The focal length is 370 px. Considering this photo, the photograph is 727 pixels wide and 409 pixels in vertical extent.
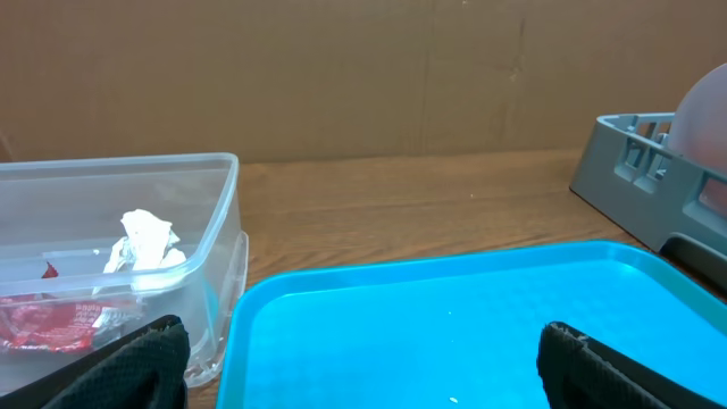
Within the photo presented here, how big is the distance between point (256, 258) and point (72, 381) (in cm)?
33.6

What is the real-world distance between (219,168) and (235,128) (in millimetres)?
245

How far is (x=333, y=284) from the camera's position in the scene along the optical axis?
0.345 metres

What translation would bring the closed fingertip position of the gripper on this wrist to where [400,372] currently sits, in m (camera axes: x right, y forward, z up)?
(0.027, 0.175, -0.089)

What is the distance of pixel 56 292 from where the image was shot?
20.3 centimetres

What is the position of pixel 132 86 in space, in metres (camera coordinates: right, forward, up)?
(-0.338, 0.533, 0.173)

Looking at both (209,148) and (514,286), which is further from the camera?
(209,148)

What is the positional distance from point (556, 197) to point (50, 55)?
72.3cm

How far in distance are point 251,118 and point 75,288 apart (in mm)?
414

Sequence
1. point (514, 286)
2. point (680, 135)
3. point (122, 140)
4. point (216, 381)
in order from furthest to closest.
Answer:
point (122, 140) → point (680, 135) → point (514, 286) → point (216, 381)

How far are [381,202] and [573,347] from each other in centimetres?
41.6

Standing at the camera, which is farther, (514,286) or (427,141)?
(427,141)

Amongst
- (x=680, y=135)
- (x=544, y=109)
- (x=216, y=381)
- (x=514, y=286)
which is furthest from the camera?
(x=544, y=109)

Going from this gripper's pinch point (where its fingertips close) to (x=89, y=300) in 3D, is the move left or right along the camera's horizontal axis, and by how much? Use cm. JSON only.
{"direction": "left", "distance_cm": 15.8}

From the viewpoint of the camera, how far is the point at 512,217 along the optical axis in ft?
1.519

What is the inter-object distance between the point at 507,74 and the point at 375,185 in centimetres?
28.6

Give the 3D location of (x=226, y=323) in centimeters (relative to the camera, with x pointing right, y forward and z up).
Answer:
(-11.1, 29.6, -9.5)

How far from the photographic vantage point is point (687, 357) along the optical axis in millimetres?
283

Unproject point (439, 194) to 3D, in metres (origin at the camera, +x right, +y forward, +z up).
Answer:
(0.104, 0.515, 0.015)

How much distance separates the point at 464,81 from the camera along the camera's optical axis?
1.928 ft

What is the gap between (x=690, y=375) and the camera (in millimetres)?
269

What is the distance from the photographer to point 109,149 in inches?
22.56

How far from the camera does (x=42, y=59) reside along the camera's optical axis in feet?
1.645

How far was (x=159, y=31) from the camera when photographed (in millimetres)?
502

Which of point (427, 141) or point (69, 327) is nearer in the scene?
point (69, 327)

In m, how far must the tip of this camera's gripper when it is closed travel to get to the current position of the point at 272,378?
0.203

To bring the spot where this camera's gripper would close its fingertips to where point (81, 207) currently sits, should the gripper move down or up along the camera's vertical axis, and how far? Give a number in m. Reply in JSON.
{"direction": "up", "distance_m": 0.032}
